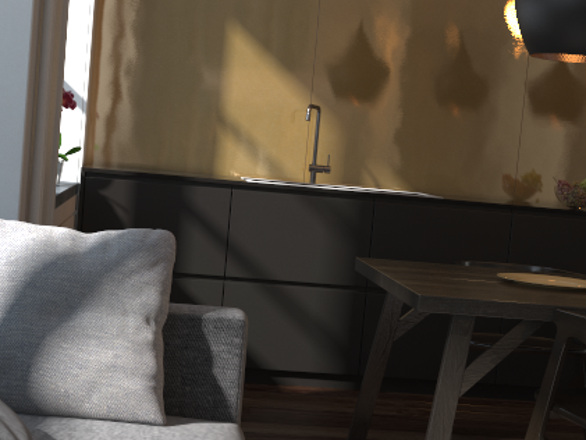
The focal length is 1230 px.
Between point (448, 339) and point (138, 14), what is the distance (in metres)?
3.06

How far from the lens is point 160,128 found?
5.99m

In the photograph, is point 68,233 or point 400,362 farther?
point 400,362

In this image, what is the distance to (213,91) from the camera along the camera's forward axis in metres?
6.00

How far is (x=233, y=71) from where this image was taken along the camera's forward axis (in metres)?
6.01

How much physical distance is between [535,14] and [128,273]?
1753 millimetres

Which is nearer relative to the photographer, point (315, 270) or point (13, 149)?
point (13, 149)

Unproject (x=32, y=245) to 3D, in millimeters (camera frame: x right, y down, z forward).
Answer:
(-562, 57, 2679)

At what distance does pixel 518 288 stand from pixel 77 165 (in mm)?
2426

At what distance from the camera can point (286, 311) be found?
17.7 ft

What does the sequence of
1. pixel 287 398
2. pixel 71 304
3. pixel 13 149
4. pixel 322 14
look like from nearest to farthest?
pixel 71 304, pixel 13 149, pixel 287 398, pixel 322 14

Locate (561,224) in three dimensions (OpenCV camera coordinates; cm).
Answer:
(121, 2, 551)

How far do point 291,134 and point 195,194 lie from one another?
0.90 m

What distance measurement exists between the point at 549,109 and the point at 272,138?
4.62 feet

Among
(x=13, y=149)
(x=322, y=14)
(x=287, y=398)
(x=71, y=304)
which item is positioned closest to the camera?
(x=71, y=304)

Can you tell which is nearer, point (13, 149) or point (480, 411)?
point (13, 149)

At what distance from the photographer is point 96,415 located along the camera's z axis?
8.45 feet

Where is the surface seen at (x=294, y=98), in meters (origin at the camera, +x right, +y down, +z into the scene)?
(0.01, -0.59, 6.04)

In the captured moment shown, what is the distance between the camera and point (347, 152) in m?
6.09

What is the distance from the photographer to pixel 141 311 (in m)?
2.67

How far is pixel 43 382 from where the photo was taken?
8.38ft

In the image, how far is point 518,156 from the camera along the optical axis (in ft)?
20.3

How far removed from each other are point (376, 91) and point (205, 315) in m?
3.43
